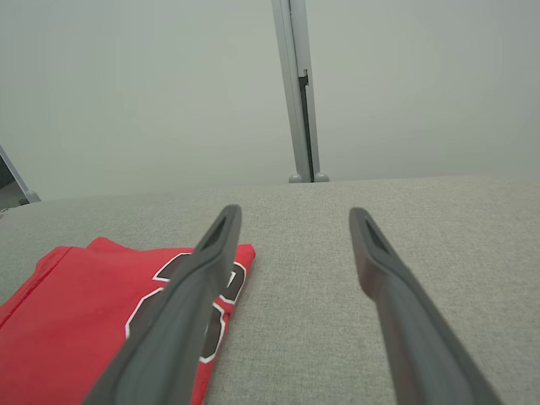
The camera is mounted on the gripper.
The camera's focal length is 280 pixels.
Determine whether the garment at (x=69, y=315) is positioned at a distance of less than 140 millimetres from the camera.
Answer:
nope
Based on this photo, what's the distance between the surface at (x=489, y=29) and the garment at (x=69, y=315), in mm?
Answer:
755 millimetres
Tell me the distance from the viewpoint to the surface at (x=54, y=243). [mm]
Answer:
401 millimetres
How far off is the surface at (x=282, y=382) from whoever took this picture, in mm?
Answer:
184 millimetres
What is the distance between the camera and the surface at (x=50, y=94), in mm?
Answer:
790 millimetres
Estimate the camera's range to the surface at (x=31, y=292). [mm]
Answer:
265 millimetres
